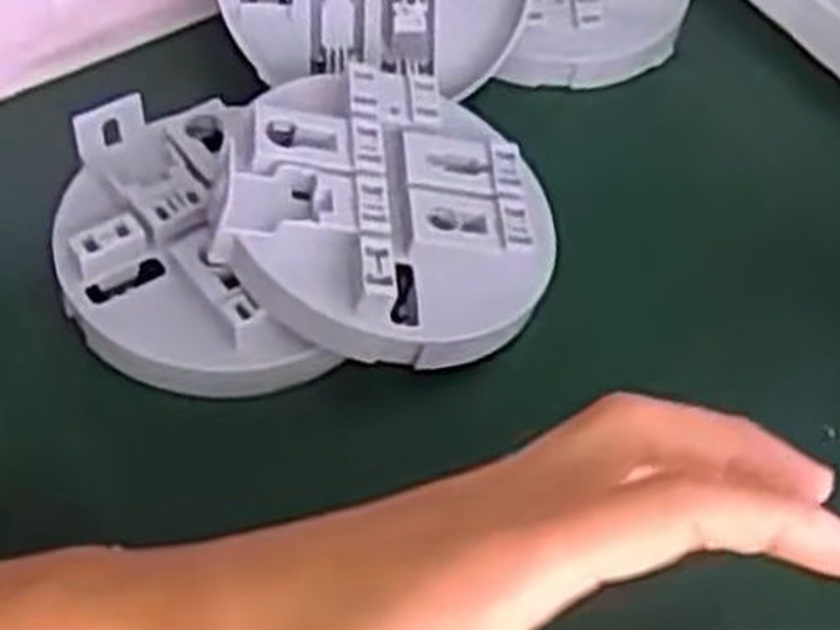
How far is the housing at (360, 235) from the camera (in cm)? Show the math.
Edges: (210, 226), (554, 226)
True span ≈ 10.1 cm
Apparent span = 554 - 210 = 344 px
Focal length ≈ 1300 px
Depth = focal length · true span / apparent span = 1300 · 10.1 / 344 = 38.2 cm
